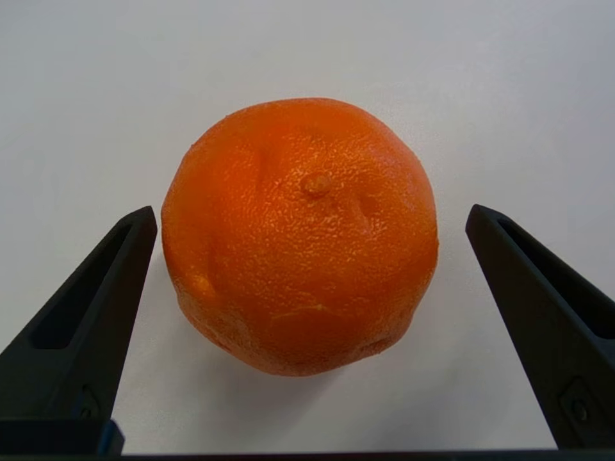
is the orange thinner than 1 inch across
(yes/no)

no

